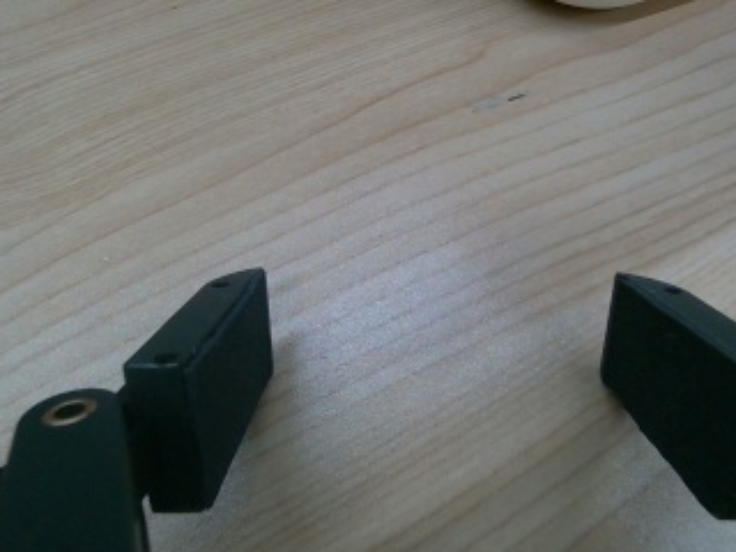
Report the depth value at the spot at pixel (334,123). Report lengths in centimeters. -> 14.1 centimeters
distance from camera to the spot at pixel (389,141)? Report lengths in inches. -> 5.4 inches
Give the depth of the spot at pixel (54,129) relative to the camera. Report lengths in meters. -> 0.142 meters
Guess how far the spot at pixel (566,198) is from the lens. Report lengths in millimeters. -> 126 millimeters
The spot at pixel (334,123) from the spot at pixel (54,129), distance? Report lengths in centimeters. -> 7.8 centimeters
